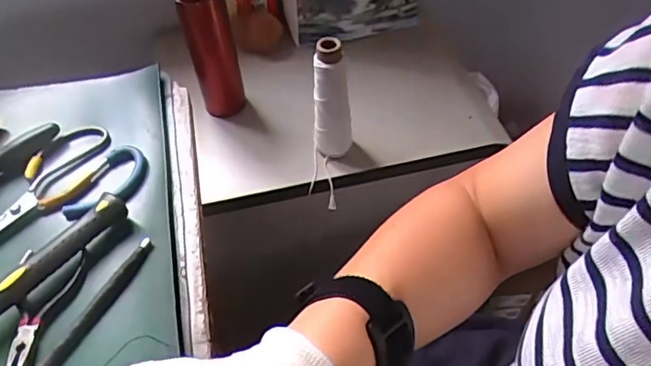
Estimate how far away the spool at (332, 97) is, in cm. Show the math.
Opposite edges: (331, 36), (334, 158)
Actual size ≈ 16.0 cm
Apparent size = √((334 - 331)² + (158 - 36)²) = 122 px
Focal length ≈ 530 px
Distance = focal length · actual size / apparent size = 530 · 16.0 / 122 = 69.5 cm
